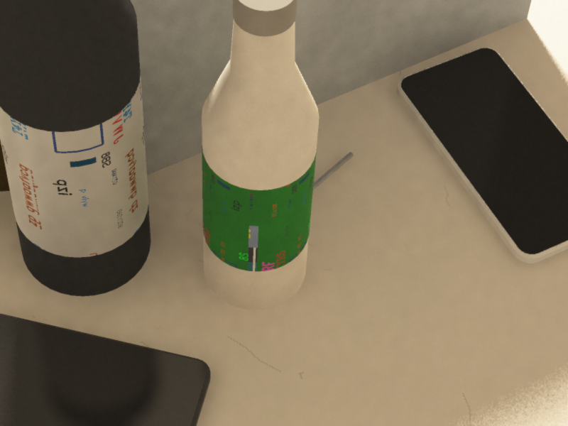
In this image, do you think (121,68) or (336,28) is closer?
(121,68)

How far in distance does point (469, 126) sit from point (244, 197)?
217 mm

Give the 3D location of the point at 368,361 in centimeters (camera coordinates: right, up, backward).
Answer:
(4.7, -8.3, -83.4)

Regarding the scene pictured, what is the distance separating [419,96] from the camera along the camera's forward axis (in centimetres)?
94.0

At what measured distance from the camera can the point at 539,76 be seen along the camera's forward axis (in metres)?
0.964

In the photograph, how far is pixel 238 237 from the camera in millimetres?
795

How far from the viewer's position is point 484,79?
950mm

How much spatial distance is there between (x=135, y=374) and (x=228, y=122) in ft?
0.543

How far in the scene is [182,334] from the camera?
0.840 metres

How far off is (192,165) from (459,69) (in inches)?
7.29

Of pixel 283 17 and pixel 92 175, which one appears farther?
pixel 92 175

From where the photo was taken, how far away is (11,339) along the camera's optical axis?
82.4cm

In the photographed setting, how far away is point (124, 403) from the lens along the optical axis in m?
0.803

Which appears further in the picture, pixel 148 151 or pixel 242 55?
pixel 148 151

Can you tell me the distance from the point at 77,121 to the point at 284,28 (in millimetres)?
116

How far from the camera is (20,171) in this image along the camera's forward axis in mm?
771

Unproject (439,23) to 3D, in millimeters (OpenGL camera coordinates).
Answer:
(99, 121, -945)
